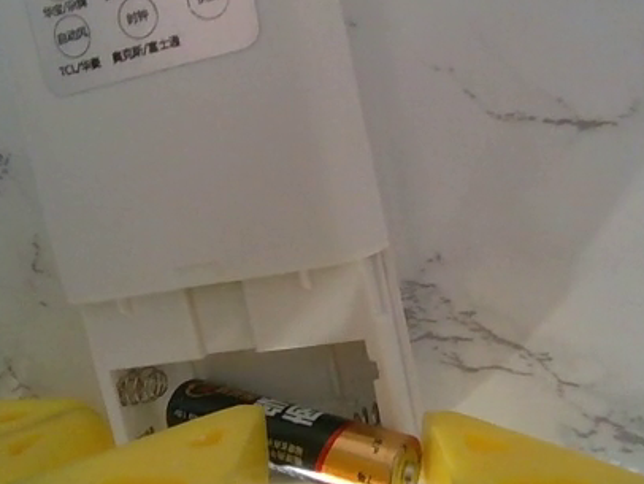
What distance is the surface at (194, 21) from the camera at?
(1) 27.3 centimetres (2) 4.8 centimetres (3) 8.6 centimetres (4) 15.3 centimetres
3
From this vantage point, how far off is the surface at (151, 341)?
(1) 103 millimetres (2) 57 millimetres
1
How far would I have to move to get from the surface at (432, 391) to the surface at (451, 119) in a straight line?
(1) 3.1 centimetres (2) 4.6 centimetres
2
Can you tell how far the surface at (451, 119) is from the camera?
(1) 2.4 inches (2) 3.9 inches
2
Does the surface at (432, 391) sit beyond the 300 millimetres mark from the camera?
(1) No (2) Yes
1
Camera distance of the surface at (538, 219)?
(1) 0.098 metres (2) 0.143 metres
1
